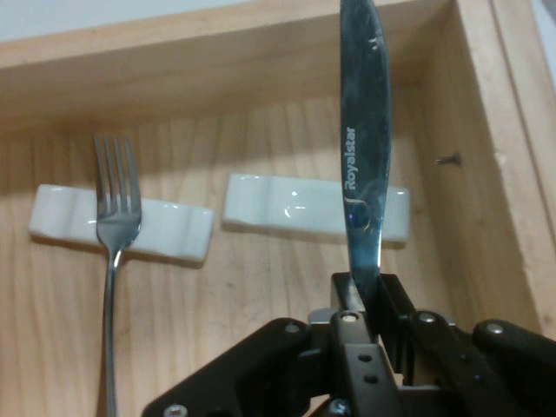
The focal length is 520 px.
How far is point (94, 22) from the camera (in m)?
0.375
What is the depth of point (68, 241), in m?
0.316
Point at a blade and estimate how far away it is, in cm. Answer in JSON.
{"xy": [360, 156], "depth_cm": 17.2}
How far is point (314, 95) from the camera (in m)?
0.330
